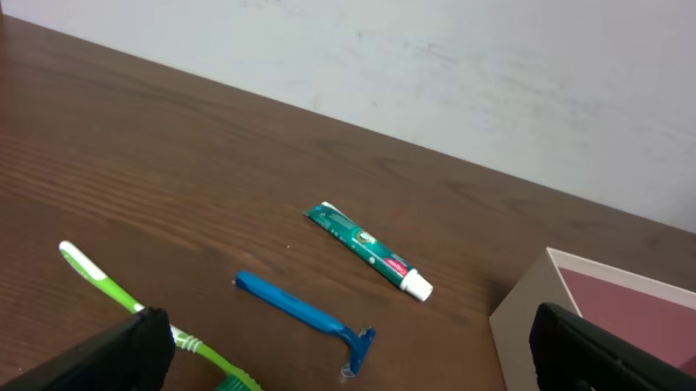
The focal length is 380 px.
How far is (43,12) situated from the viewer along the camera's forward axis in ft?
1.837

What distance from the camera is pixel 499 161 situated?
63.1cm

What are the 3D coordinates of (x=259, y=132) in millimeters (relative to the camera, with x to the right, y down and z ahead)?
(-119, -85, 507)

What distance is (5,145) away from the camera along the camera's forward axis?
345mm

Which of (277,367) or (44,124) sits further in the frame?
(44,124)

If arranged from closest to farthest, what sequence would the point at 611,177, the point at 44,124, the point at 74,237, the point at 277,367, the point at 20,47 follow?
the point at 277,367 → the point at 74,237 → the point at 44,124 → the point at 20,47 → the point at 611,177

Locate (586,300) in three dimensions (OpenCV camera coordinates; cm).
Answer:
(20.5, 9.0, 32.7)

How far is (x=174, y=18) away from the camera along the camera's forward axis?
548 millimetres

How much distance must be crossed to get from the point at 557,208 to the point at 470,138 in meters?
0.174

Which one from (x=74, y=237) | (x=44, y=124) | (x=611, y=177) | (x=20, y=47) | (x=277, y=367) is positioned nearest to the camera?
(x=277, y=367)

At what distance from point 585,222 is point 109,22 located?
786 mm

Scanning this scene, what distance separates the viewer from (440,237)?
43.5 cm

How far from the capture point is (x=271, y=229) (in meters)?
0.364

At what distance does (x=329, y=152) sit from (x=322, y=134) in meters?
0.049

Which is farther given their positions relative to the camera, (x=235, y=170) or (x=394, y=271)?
(x=235, y=170)

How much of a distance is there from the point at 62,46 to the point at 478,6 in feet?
1.949

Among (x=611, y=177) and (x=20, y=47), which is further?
(x=611, y=177)

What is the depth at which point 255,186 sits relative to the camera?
1.341ft

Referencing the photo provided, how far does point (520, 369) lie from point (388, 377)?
100 millimetres

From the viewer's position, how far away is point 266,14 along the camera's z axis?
536 millimetres

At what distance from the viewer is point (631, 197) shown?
0.648 metres

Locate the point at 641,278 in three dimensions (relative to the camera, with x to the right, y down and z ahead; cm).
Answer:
(24.1, 6.8, 31.2)

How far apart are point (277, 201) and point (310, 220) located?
4.1 centimetres
